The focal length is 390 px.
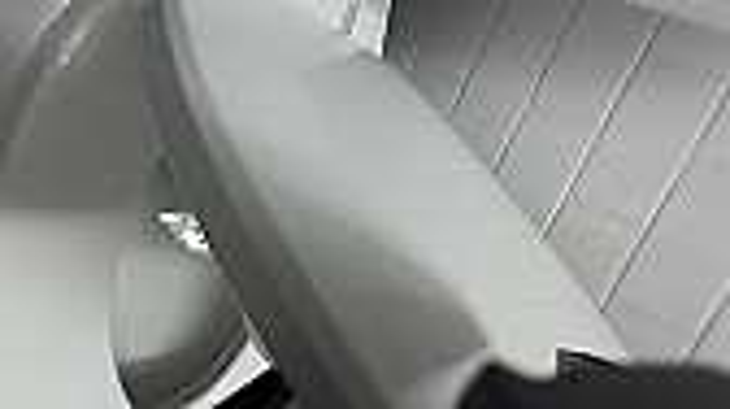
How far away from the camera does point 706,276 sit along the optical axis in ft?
1.427

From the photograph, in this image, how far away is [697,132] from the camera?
450mm

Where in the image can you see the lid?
(380, 219)

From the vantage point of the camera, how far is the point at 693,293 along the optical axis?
17.34 inches

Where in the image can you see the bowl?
(162,311)

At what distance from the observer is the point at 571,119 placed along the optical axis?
0.508 m

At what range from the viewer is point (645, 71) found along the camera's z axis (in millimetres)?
470

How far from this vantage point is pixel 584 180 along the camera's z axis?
500 millimetres

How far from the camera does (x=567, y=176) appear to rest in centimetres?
50.9
